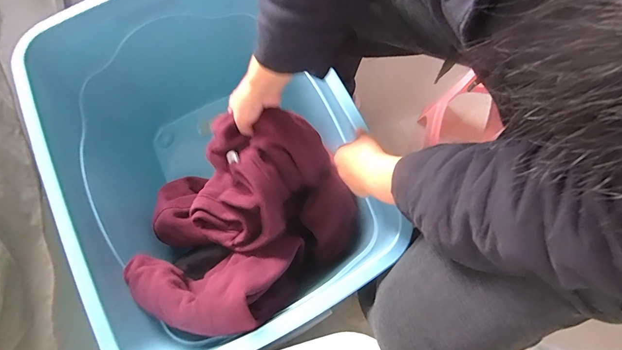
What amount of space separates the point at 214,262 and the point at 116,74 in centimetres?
46.3

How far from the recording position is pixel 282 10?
0.375 metres

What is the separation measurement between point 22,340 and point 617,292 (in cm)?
70.2

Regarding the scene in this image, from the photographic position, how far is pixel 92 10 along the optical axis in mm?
614

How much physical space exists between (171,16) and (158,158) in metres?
0.391

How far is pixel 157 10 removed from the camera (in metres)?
0.676

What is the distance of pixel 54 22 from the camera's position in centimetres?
61.4

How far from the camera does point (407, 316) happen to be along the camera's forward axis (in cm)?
35.4

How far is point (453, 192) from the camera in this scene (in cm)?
30.5

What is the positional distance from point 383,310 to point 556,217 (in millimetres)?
217

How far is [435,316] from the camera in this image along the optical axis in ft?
1.112

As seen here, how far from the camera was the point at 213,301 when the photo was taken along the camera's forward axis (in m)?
0.450

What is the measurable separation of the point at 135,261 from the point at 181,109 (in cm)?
49.6

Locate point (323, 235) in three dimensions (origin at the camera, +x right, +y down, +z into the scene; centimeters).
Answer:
(2.4, 11.4, 63.1)

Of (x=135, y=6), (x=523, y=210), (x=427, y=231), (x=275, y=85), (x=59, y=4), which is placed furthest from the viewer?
(x=59, y=4)

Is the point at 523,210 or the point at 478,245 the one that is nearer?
the point at 523,210

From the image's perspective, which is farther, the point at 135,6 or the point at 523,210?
the point at 135,6

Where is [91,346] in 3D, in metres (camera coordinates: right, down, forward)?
(-0.404, 0.316, 0.622)

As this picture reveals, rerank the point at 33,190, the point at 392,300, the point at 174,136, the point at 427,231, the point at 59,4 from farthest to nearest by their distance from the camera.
the point at 59,4, the point at 174,136, the point at 33,190, the point at 392,300, the point at 427,231

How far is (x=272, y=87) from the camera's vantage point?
488 mm

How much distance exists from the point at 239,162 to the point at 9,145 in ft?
1.300

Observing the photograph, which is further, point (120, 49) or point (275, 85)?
point (120, 49)

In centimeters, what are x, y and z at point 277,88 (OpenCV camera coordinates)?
(-4.9, -12.7, 49.4)
